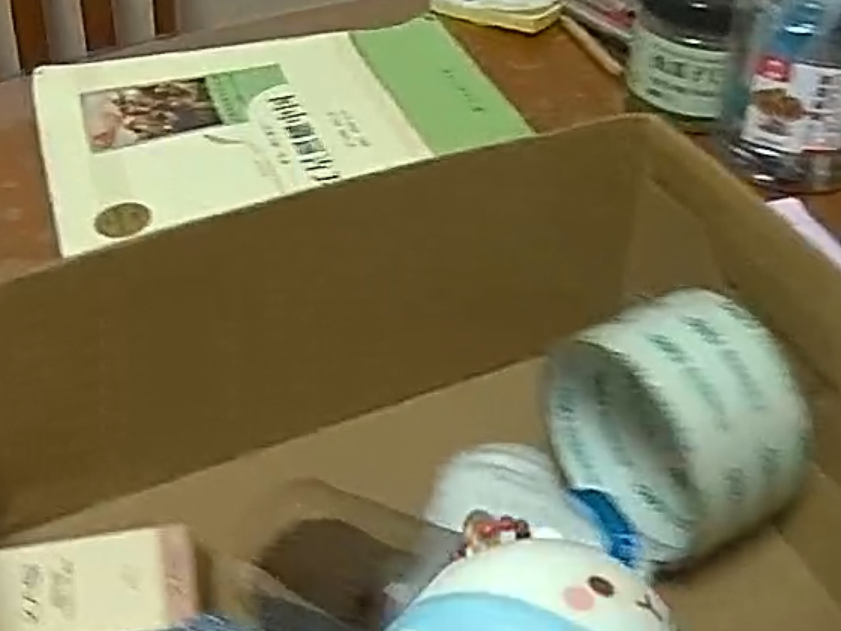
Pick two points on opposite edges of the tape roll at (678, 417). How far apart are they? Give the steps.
Real size ≈ 8.1 cm
Opposite edges: (622, 312), (738, 540)
Size in pixels = √((738 − 622)² + (540 − 312)²) = 256 px
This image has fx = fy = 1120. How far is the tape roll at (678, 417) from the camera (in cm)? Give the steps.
Distance from the camera = focal length × real size / size in pixels = 1120 × 8.1 / 256 = 35.4 cm
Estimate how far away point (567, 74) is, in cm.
64.7
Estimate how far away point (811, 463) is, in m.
0.380
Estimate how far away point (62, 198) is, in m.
0.481
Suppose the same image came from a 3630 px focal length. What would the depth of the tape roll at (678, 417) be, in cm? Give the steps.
Distance from the camera = focal length × real size / size in pixels = 3630 × 8.1 / 256 = 114.9 cm
